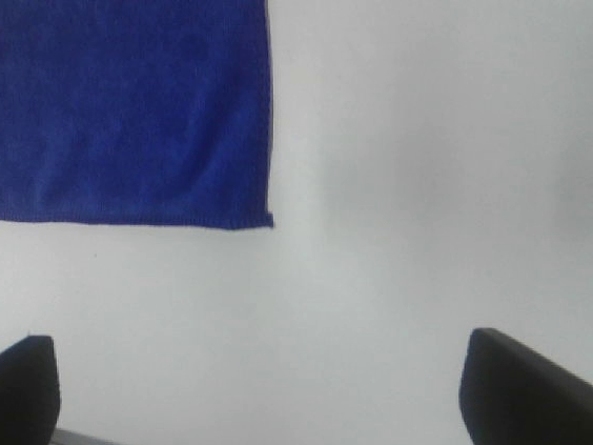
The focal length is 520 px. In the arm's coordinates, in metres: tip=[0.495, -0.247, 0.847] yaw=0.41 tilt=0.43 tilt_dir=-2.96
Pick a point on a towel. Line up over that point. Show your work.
Towel: at (89, 105)
Spot straight below the gripper: (351, 255)
Gap right in the image: about -0.115 m
Gap up in the image: about 0.054 m
Image right, in the arm's axes = (cos(yaw), sin(yaw)) = (cos(0.41), sin(0.41)) = (0.917, 0.399)
Image up, in the arm's axes = (-sin(yaw), cos(yaw)) = (-0.399, 0.917)
Move = gap right * image right + gap up * image up = -0.115 * (0.917, 0.399) + 0.054 * (-0.399, 0.917) = (-0.127, 0.004) m
Target = tip + move = (0.495, -0.247) + (-0.127, 0.004) = (0.368, -0.243) m
Length of the move = sqrt((-0.127)^2 + 0.004^2) = 0.127 m
Lined up before moving (within 0.02 m)? 0.127 >= 0.02, so no
